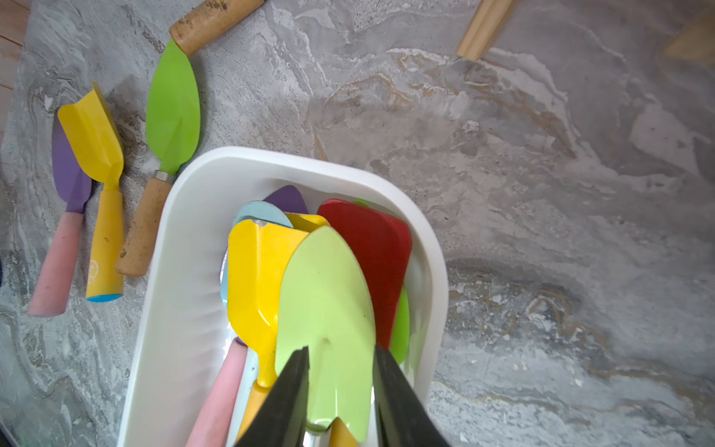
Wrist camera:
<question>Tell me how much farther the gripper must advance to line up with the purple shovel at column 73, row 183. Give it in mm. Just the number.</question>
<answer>208</answer>
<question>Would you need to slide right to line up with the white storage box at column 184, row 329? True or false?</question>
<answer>false</answer>
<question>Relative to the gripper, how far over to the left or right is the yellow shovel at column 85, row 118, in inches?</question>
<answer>10.7 to the left</answer>
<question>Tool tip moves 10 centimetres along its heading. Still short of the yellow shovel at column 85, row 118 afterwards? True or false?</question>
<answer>true</answer>
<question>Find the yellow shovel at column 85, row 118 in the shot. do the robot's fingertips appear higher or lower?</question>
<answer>lower</answer>
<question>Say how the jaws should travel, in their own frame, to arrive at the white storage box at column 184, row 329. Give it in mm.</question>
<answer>109 to the left, then 51 down, then 58 forward</answer>
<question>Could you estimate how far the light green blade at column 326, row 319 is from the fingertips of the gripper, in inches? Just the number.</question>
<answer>1.5</answer>
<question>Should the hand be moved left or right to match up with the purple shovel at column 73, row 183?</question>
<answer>left</answer>
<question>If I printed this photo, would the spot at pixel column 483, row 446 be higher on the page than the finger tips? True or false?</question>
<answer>false</answer>
